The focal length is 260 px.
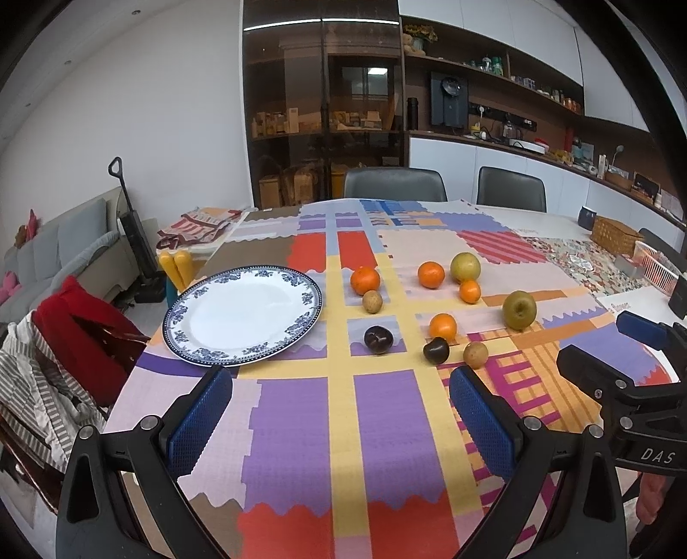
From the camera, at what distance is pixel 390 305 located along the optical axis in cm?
34.4

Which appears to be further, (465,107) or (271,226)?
(465,107)

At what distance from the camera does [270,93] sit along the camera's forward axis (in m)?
1.121

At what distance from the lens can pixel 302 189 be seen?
1.436m

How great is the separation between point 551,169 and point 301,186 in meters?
1.633

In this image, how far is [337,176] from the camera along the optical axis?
130.6 cm

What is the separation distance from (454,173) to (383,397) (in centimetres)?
135.7

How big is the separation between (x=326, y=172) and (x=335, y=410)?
4.348ft

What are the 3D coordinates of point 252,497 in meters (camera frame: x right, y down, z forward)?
(-0.067, 0.154, 0.147)

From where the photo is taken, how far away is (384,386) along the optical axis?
0.237 meters

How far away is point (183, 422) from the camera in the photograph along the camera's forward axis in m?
0.065

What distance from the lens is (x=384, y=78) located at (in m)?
1.112

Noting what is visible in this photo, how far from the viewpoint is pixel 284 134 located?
1209 mm

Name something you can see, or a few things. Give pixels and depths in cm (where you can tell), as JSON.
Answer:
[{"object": "white basket", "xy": [657, 269]}, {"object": "blue-rimmed white plate", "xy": [243, 316], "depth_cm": 32.5}, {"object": "patchwork cloth", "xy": [378, 434], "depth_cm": 19.6}, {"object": "chair", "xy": [65, 344]}]

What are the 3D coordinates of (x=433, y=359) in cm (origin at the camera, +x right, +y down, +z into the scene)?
(9.3, 6.7, 25.0)

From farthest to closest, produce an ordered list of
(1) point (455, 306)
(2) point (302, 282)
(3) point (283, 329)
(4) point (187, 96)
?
(4) point (187, 96)
(2) point (302, 282)
(1) point (455, 306)
(3) point (283, 329)

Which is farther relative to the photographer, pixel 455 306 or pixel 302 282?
pixel 302 282

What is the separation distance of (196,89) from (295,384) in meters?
1.909
